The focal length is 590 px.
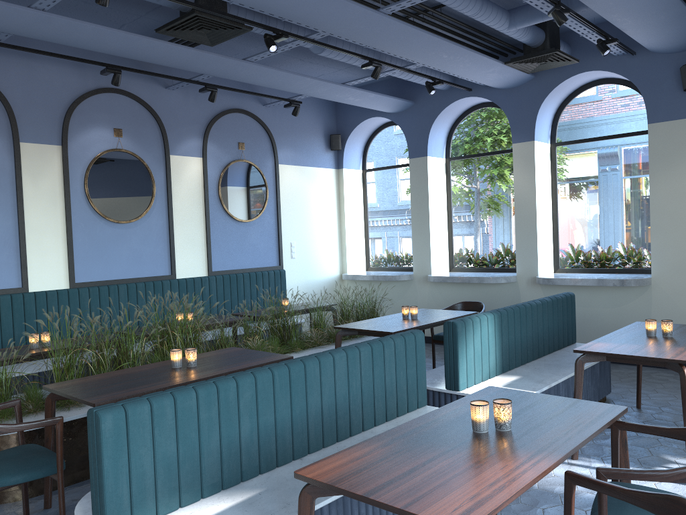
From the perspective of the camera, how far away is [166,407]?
8.16 ft

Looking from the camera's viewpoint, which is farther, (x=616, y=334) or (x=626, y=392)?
(x=626, y=392)

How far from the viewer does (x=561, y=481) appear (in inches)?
147

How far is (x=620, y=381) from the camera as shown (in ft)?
19.8

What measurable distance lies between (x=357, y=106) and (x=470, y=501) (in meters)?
8.06

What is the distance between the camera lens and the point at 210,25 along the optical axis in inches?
204

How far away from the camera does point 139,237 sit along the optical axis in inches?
276

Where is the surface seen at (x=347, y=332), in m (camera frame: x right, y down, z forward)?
(0.04, 0.70, 5.53)

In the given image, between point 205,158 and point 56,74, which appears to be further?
point 205,158

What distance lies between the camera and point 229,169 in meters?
7.97

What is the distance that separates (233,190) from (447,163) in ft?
10.3

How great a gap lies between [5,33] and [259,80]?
8.22 ft

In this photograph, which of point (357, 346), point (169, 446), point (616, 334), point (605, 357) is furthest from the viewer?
point (616, 334)

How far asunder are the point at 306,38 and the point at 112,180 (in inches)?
111

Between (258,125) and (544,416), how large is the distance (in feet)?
21.7

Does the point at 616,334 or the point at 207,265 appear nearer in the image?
the point at 616,334

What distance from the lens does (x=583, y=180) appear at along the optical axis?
748cm

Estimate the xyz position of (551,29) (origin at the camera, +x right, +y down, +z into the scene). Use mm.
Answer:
(2260, -2472, 6456)

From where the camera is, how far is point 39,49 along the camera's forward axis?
567 centimetres

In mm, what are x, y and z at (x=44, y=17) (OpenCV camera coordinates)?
(-2399, -1925, 4775)

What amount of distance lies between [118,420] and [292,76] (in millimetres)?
5217

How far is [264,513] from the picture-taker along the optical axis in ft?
8.08

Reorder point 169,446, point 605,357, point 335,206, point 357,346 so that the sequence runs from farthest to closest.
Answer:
point 335,206 > point 605,357 > point 357,346 > point 169,446
